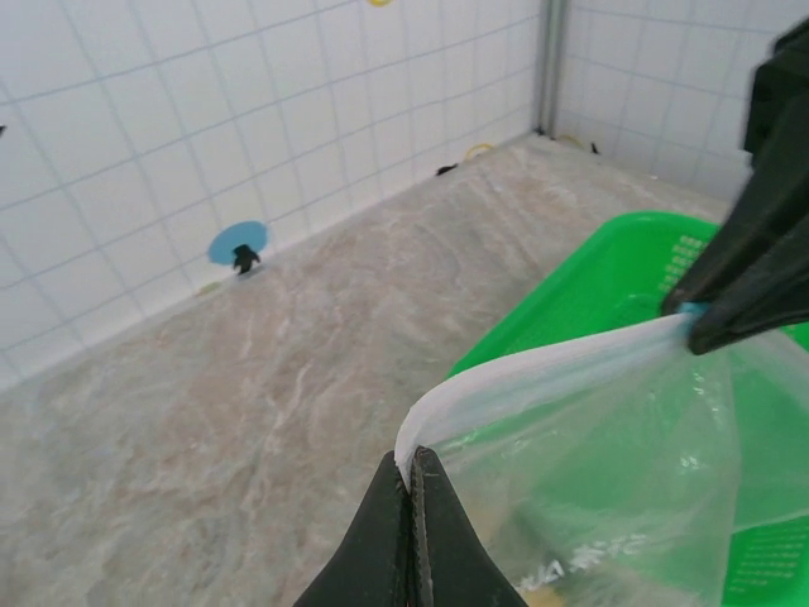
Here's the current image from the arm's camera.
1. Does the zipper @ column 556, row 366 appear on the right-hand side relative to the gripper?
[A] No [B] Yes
[B]
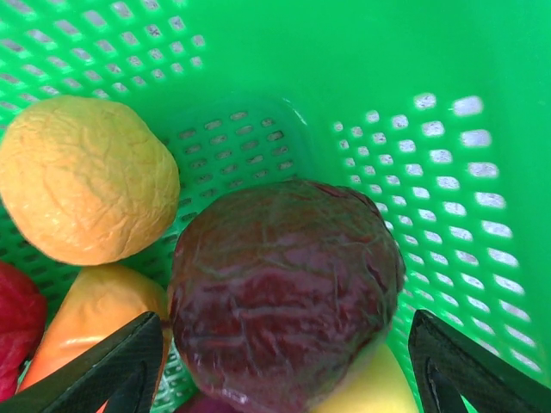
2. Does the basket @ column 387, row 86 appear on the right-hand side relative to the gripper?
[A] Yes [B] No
[A]
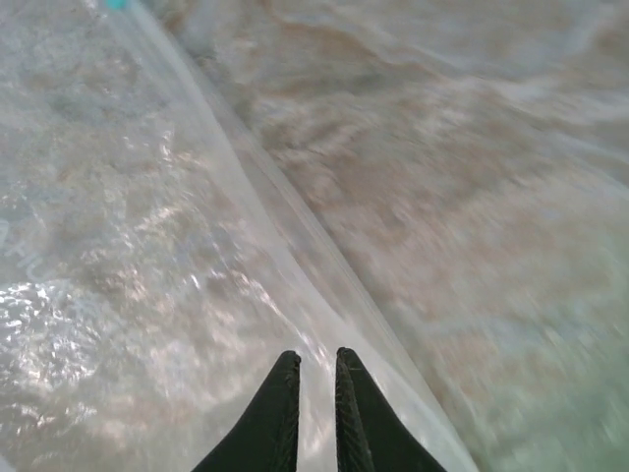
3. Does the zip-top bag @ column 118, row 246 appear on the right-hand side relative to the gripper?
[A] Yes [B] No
[B]
